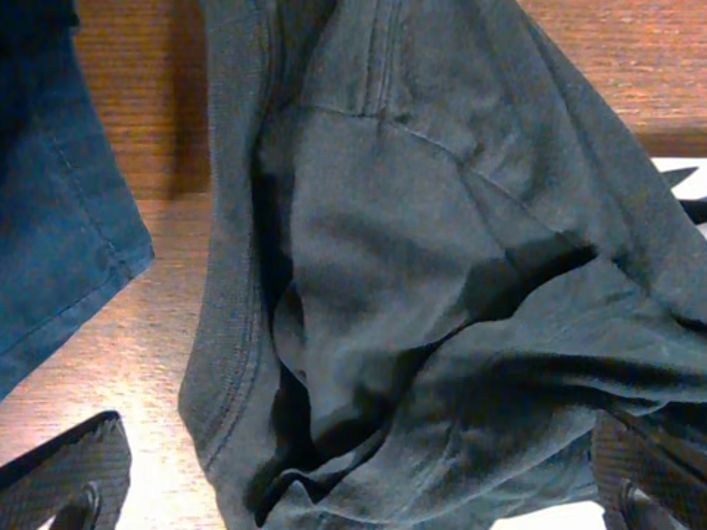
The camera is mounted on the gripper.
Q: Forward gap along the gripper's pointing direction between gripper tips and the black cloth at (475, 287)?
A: Around 3.3 in forward.
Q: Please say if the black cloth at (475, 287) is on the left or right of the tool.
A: Right, that's it.
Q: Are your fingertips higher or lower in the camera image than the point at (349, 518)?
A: The fingertips are higher in the camera image.
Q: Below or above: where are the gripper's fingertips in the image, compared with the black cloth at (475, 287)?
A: The gripper's fingertips appear below the black cloth at (475, 287) in the image.
